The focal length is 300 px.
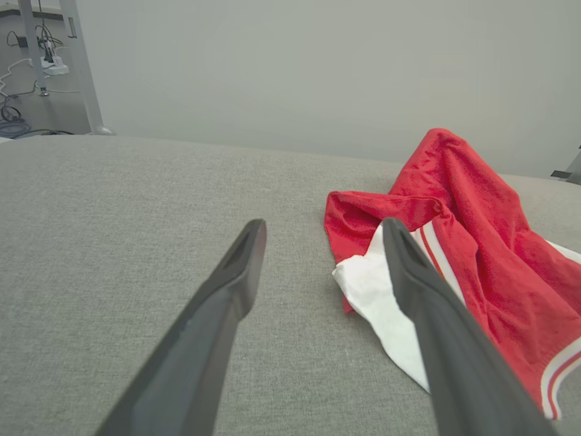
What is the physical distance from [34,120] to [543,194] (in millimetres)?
1603

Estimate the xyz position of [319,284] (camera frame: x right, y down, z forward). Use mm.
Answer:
(24, 56, 250)

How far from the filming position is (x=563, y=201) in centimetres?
45.0

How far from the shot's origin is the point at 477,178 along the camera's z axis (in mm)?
302

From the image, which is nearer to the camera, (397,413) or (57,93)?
(397,413)

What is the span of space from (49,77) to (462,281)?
1.985 metres

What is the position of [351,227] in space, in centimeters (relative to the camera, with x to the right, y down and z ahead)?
(6.1, 0.9, 28.9)

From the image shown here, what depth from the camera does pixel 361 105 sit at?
62.2 cm

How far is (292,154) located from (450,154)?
0.725 feet

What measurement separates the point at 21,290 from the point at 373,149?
2.140ft

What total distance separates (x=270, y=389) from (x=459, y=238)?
193 mm

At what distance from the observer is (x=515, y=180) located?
495mm

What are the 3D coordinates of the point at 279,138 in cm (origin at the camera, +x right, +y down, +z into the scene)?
(-2.4, -18.1, 67.1)

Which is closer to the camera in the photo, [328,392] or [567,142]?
[328,392]

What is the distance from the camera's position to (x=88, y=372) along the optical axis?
0.186m

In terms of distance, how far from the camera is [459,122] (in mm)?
650

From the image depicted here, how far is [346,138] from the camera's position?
673 mm

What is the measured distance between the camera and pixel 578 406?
20.0 cm

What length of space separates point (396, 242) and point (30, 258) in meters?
0.283

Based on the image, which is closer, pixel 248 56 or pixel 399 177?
pixel 399 177

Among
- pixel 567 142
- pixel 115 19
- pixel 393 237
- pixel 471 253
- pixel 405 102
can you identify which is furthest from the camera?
pixel 567 142

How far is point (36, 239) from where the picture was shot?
0.840ft

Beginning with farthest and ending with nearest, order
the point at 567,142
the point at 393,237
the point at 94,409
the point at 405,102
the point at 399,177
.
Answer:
the point at 567,142 > the point at 405,102 > the point at 399,177 > the point at 94,409 > the point at 393,237
